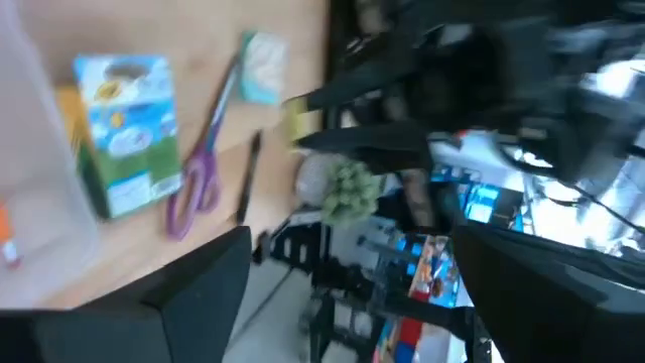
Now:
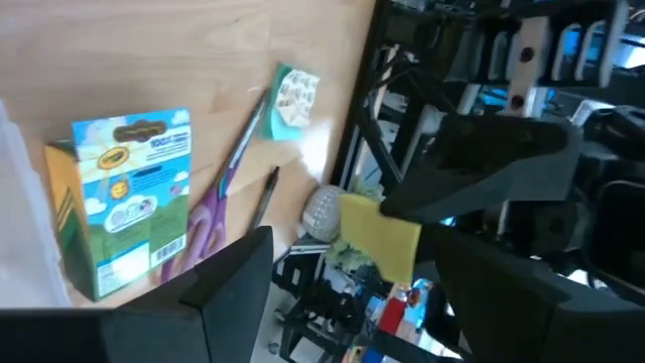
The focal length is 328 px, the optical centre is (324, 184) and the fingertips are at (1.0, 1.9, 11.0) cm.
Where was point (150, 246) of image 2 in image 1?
[149, 177]
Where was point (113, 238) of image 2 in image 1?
[117, 163]
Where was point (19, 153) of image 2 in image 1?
[37, 71]
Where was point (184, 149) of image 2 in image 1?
[167, 92]
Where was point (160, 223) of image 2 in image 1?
[155, 157]
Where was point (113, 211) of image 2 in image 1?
[114, 138]
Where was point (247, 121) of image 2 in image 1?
[223, 82]
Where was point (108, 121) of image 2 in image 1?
[101, 59]
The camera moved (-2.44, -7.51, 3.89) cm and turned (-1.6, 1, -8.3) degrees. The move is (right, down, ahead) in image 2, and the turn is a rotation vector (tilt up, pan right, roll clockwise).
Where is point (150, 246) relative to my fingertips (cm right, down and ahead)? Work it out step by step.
In image 1: (149, 177)
Lens distortion: small
With the camera's turn undone = (149, 177) rotated by (1.6, -1, 8.3) degrees = (145, 142)
Disparity in y = 142 − 246 = -104 px
Pixels from centre = 142 − 184 = -42 px
Depth = (focal length × move down − pixels from centre × move ahead) / disparity = (328 × (-7.51) − (-42) × 3.89) / (-104) = (-2463.28 − (-163.38)) / (-104) = -2299.9 / (-104) = 22.1 cm
Right of the camera ≈ -11.9 cm
Down from the camera ≈ 4.2 cm
Offset = (right, down, depth) − fingertips = (-11.9, 4.2, 22.1) − (1.0, 1.9, 11.0) = (-12.9, 2.3, 11.1) cm
Between the fingers? no
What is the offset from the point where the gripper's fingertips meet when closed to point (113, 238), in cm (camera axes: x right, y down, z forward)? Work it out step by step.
In image 1: (117, 163)
Lens distortion: small
With the camera's turn undone = (117, 163) rotated by (1.6, -1, 8.3) degrees = (114, 123)
Disparity in y = 123 − 238 = -115 px
Pixels from centre = 123 − 184 = -61 px
Depth = (focal length × move down − pixels from centre × move ahead) / disparity = (328 × (-7.51) − (-61) × 3.89) / (-115) = (-2463.28 − (-237.29)) / (-115) = -2225.99 / (-115) = 19.4 cm
Right of the camera ≈ -12.7 cm
Down from the camera ≈ 3.2 cm
Offset = (right, down, depth) − fingertips = (-12.7, 3.2, 19.4) − (1.0, 1.9, 11.0) = (-13.7, 1.3, 8.4) cm
Between the fingers? no
